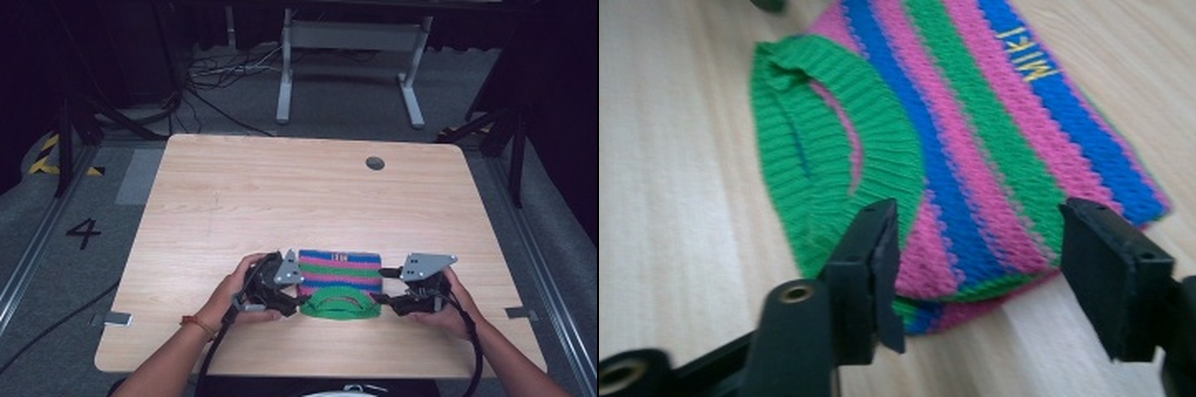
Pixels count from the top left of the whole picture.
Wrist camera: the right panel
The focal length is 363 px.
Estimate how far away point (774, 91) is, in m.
0.169
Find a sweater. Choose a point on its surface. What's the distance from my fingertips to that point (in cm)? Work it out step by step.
Where the fingertips would meet: at (979, 220), depth ≈ 11.2 cm
Sweater: at (947, 125), depth ≈ 14.9 cm
Forward = object depth - fingertip depth = 14.9 - 11.2 = 3.7 cm
Right of the fingertips ≈ -1.0 cm
Down from the fingertips ≈ -3.7 cm
Distance = √(forward² + right² + down²) = √(3.7² + (-1.0)² + (-3.7)²) = 5.3 cm
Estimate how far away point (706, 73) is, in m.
0.175
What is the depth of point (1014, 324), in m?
0.131
